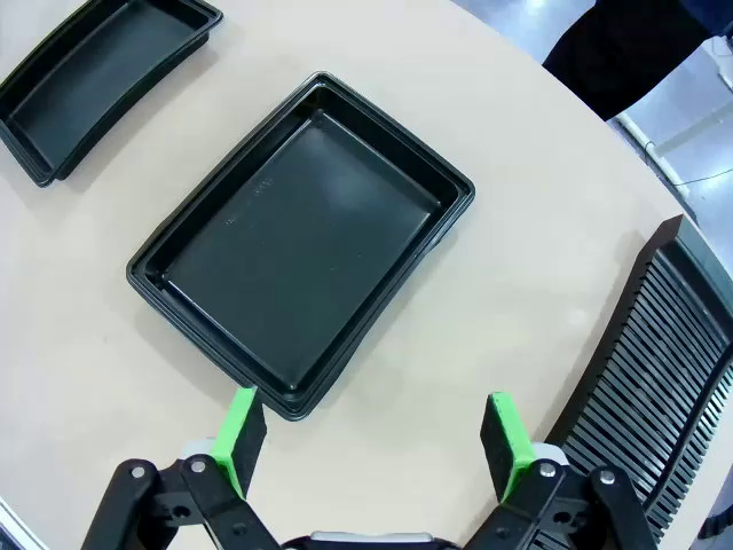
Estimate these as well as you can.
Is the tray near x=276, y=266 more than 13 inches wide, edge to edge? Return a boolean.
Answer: False
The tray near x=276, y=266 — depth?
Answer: 10.4 inches.
